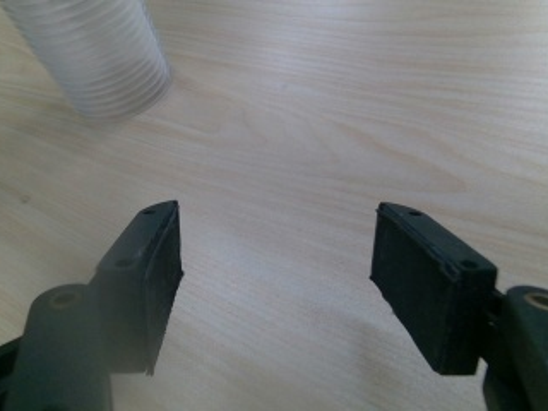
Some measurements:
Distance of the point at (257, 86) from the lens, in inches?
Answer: 8.9 inches
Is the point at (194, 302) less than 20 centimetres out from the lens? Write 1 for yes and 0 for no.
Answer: 1
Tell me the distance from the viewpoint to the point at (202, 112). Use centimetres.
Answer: 21.9 centimetres
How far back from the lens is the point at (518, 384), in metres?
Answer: 0.067 metres
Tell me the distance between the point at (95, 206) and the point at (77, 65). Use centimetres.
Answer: 7.9 centimetres
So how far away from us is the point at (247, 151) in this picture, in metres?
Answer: 0.195 metres
